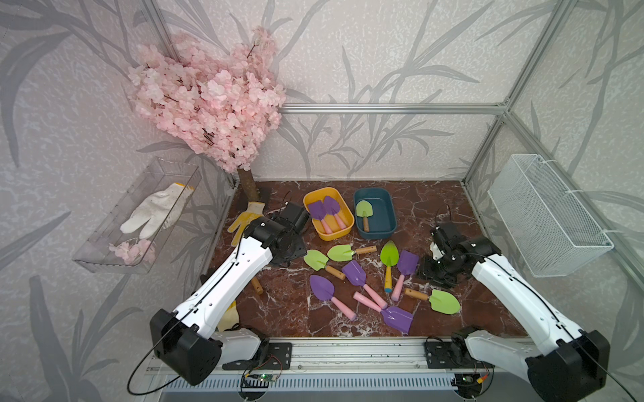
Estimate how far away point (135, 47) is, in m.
0.691
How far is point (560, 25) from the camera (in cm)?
74.0
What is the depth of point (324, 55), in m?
0.841
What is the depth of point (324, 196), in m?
1.145
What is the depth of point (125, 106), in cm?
66.2
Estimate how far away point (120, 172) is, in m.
0.647
